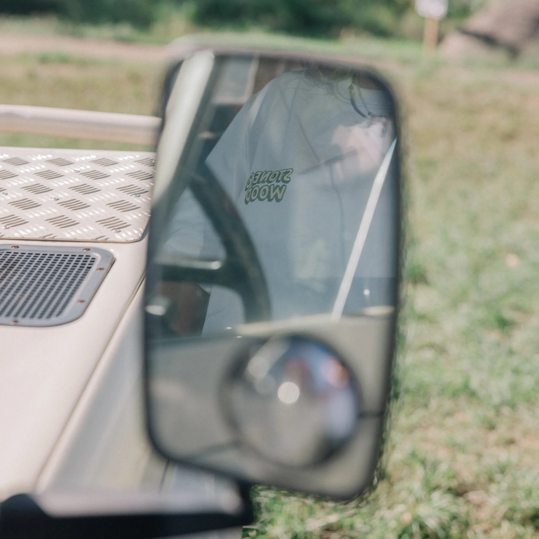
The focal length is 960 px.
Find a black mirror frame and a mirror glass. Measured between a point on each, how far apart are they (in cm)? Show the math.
Black mirror frame: at (212, 204), depth: about 44.2 cm
Mirror glass: at (272, 263), depth: about 43.3 cm
Offset across the image: about 3.9 cm
Depth offset = 44.2 - 43.3 = 0.9 cm
Total distance = sqrt(offset across the image^2 + depth offset^2) = sqrt(3.9^2 + 0.9^2) = 4.0 cm
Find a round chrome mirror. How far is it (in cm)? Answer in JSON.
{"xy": [294, 402], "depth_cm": 39.2}
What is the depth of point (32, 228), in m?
0.52
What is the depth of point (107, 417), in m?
0.42
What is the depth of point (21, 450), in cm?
39.0
